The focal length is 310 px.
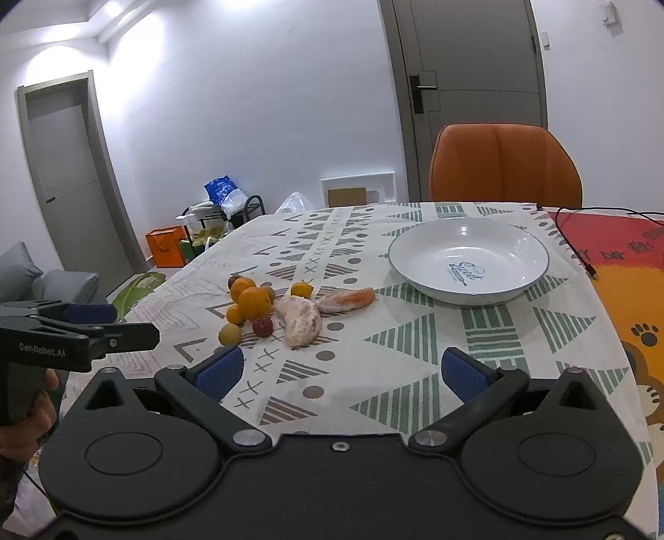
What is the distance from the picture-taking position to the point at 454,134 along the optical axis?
0.772m

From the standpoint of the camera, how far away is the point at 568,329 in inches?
10.04

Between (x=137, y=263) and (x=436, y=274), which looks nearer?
(x=436, y=274)

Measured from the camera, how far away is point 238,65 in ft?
5.251

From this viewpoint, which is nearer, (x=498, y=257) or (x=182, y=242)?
(x=498, y=257)

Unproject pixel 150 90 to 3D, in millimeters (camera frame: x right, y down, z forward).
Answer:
(-1517, -1462, 1787)

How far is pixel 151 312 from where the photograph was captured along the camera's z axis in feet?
1.394

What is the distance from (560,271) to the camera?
0.338 metres

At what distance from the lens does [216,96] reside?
5.722ft

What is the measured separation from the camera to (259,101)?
5.637 feet

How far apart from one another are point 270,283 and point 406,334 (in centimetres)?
22.5

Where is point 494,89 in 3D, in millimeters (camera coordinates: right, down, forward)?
(853, -1029, 1340)

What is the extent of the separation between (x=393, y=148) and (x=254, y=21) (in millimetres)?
1251

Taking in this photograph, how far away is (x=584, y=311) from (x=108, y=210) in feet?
10.138

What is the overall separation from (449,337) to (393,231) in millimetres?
274

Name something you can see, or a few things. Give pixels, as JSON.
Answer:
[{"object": "grey sofa", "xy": [46, 283]}]

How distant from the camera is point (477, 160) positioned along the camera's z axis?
2.541 feet

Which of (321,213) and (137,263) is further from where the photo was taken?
(137,263)
